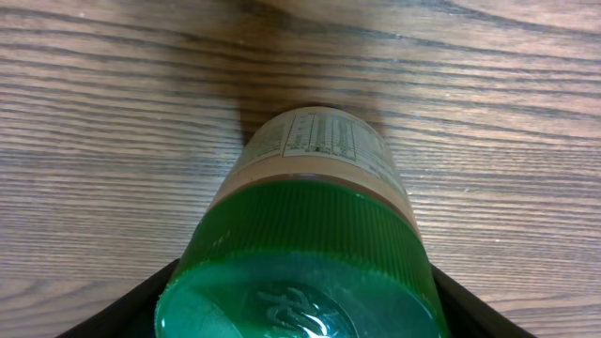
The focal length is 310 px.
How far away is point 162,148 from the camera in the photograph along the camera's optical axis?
137mm

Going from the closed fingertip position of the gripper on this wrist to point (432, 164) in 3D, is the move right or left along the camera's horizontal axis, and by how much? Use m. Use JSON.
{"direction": "right", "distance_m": 0.062}

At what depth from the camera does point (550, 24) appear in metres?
0.110

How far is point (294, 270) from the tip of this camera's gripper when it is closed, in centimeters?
4.3

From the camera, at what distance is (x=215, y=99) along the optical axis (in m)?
0.125

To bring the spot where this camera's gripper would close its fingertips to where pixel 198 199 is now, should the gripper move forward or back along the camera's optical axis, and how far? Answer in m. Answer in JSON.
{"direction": "forward", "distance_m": 0.057}

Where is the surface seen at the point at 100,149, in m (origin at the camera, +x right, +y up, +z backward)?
(-0.091, 0.009, -0.137)

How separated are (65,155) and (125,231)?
0.049m

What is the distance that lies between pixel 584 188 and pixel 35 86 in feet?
0.830

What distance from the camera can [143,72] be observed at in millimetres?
119

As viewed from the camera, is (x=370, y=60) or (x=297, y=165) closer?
(x=297, y=165)

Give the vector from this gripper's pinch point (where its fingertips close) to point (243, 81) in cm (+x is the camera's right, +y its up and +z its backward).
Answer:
(-2.2, 6.9, -2.6)

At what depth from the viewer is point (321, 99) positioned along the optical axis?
0.125m

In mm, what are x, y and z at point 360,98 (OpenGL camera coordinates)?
(24, 29, -125)

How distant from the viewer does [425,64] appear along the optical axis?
0.386 feet

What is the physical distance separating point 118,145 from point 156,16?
60mm

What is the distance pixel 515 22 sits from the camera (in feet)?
0.360

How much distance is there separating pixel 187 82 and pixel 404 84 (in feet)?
0.284

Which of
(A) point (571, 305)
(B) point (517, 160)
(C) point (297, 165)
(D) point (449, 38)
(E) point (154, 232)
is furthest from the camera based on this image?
(A) point (571, 305)

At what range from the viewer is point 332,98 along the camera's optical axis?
0.125m

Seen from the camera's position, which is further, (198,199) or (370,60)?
(198,199)

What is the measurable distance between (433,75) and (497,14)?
2.8cm

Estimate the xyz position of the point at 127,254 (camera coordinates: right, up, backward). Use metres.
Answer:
(-0.100, -0.049, -0.174)

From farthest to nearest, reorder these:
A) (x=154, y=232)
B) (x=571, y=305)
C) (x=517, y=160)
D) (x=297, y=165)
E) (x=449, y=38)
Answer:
(x=571, y=305) > (x=154, y=232) > (x=517, y=160) > (x=449, y=38) > (x=297, y=165)

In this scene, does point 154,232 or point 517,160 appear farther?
point 154,232

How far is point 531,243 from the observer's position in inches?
6.72

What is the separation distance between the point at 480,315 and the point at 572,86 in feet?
0.379
